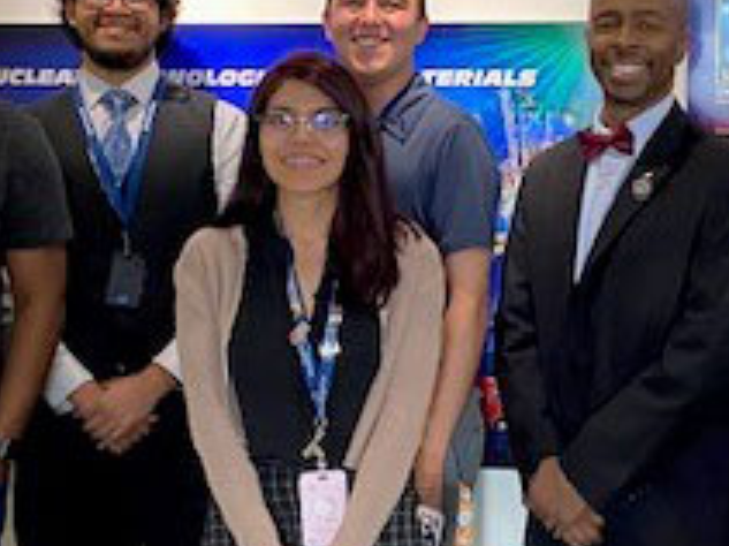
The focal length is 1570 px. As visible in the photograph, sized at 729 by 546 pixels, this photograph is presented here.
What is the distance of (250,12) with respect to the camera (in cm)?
350

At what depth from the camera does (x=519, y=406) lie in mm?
2786

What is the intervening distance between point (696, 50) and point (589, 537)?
1171 millimetres

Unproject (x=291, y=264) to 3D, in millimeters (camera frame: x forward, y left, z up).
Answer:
(2506, 116, 13)

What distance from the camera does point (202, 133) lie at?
9.95ft

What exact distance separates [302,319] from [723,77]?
1.28m

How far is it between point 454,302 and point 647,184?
1.25 feet

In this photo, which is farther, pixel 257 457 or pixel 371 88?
pixel 371 88

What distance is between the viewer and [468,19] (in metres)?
3.41

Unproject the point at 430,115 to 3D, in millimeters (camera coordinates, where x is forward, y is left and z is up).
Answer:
(2925, -121, 289)

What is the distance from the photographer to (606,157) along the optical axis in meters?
2.75

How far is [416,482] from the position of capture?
2562 millimetres

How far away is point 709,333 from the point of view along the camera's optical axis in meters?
2.54

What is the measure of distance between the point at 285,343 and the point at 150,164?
675 millimetres

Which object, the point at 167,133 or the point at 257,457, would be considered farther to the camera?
the point at 167,133

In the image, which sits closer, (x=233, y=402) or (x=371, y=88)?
(x=233, y=402)

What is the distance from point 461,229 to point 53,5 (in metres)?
1.26

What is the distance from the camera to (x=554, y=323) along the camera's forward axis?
2.74 metres

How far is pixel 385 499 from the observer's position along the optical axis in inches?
95.5

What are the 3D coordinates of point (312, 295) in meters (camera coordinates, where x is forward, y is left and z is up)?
(2.50, 0.08, -0.04)

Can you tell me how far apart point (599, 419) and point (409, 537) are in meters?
0.38
